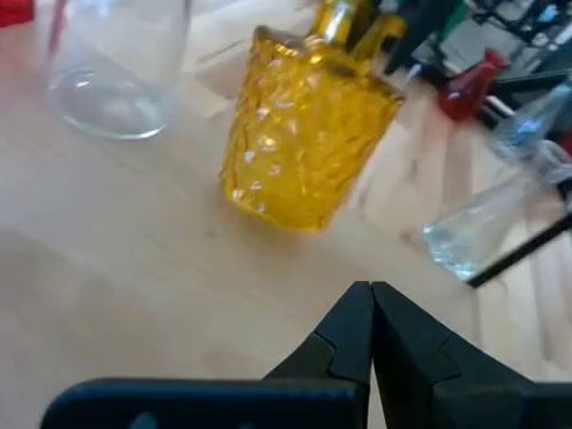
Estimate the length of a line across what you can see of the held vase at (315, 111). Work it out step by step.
Real span ≈ 6.6 cm
Opposite edges: (240, 92), (386, 129)
Span in pixels = √((386 − 240)² + (129 − 92)²) = 151 px
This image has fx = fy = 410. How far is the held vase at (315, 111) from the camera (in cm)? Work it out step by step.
Depth = focal length × real span ÷ span in pixels = 410 × 6.6 ÷ 151 = 17.9 cm
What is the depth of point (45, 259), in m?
0.151
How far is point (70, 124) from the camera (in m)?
0.194
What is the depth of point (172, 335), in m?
0.158
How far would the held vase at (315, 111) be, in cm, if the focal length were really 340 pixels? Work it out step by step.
Depth = focal length × real span ÷ span in pixels = 340 × 6.6 ÷ 151 = 14.9 cm
